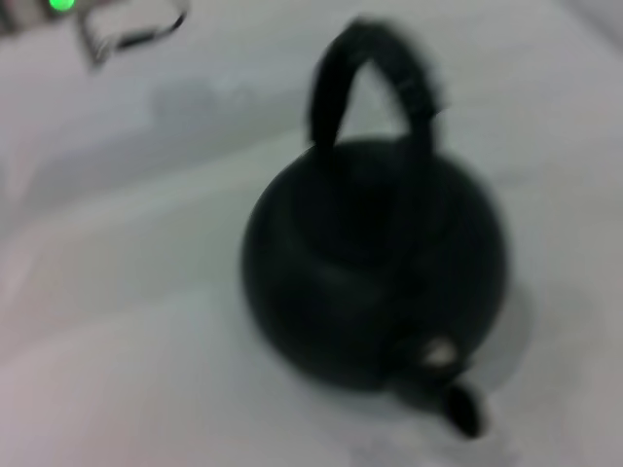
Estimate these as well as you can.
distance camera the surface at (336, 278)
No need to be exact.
Approx. 26 cm.
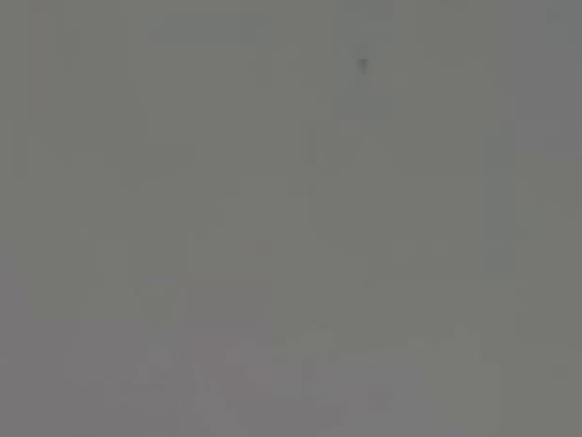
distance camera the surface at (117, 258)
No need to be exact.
Approx. 23 cm.
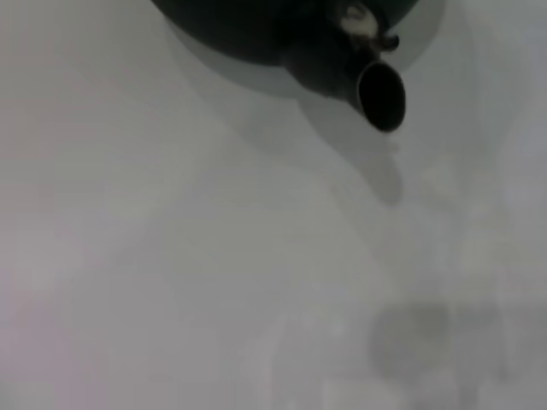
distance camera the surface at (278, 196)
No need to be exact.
Approx. 23 cm.
